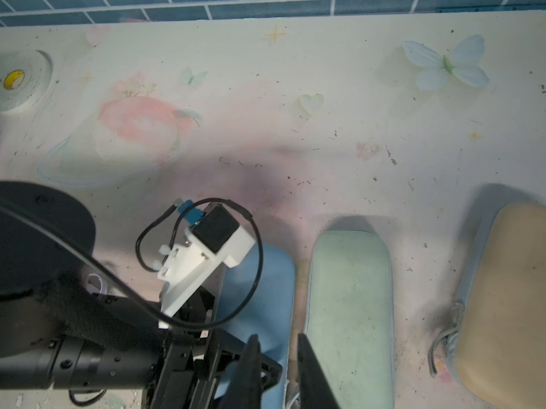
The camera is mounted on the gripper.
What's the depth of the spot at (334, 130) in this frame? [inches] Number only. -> 12.7
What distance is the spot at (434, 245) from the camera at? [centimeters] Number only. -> 26.3
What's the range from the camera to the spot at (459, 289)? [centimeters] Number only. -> 23.5
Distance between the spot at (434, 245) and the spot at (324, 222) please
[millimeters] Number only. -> 125
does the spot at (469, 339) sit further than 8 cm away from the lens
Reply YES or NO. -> YES
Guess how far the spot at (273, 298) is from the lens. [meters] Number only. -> 0.230
